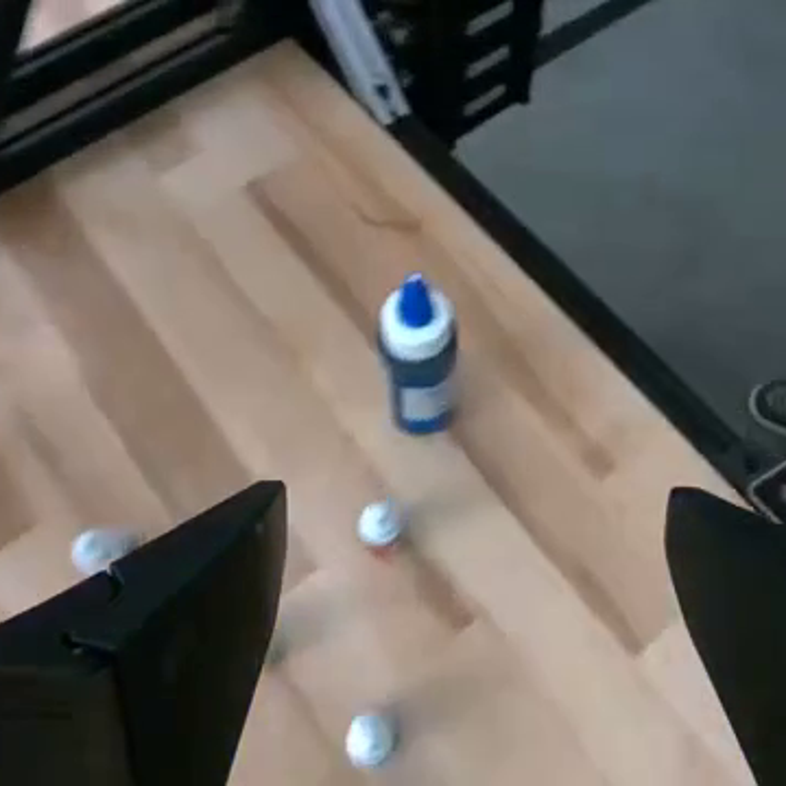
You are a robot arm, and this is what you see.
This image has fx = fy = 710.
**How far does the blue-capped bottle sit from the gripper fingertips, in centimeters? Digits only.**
17.2

